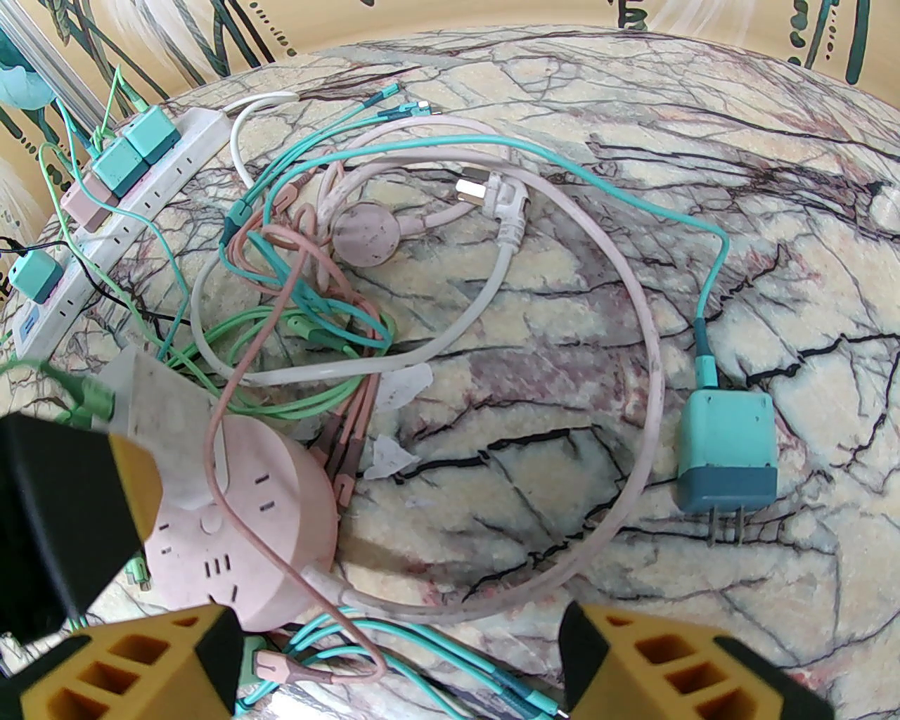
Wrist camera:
In the camera image, does the teal plug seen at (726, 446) fail to be on the gripper's left? Yes.
Tap the white power strip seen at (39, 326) on its side farthest from the teal plug. Does it scoot right or left as the camera sees it? Right.
If the rule is 'grab the teal plug unless it is farther from the camera than the pink round socket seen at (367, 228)', should the teal plug be grabbed? Yes.
If the white power strip had been mistakenly moved to exactly where the pink round socket is, which way would it need to go back in the image, left or right? Left.
Suppose someone insists the teal plug is not farther from the camera than the pink round socket. Are they right or wrong? Right.
